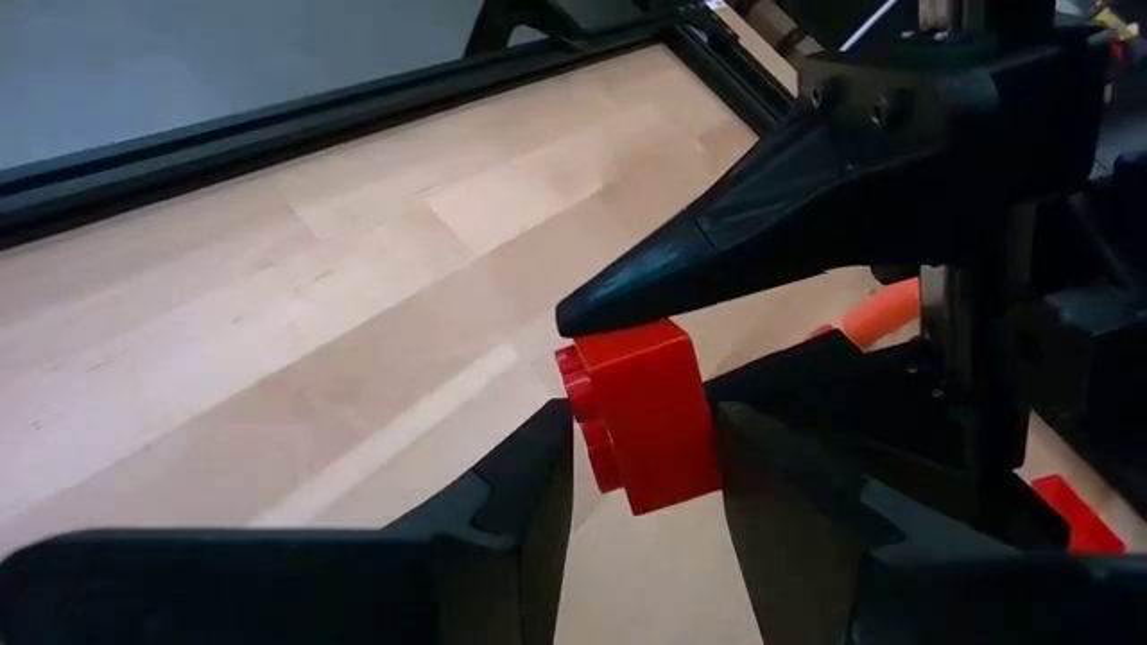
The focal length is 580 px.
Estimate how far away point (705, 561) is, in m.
0.291
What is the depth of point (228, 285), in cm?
25.9
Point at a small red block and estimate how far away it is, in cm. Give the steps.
Pixel: (637, 421)
Endpoints: (619, 332), (668, 506)
Apparent size = sqrt((668 - 619)^2 + (506 - 332)^2) = 181 px
Physical size: about 3.3 cm
Distance = focal length * physical size / apparent size = 580 * 3.3 / 181 = 10.6 cm
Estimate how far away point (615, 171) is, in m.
0.423
